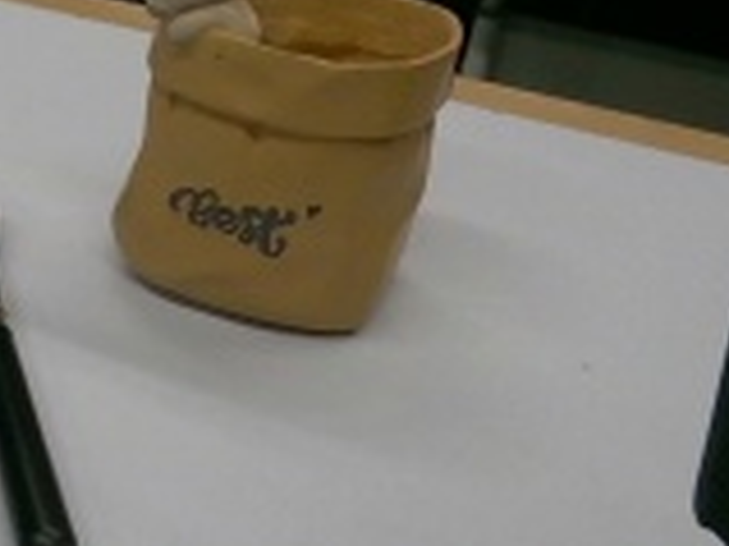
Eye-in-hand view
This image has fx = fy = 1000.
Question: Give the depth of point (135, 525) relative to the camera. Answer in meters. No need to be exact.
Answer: 0.20 m

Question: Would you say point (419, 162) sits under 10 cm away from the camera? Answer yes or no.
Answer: no

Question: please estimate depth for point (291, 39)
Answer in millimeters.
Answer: 291 mm

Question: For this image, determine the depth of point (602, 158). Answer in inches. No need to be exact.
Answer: 17 in

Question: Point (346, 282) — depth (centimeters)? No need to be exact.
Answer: 26 cm

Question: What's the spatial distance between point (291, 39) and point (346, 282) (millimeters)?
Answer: 76 mm

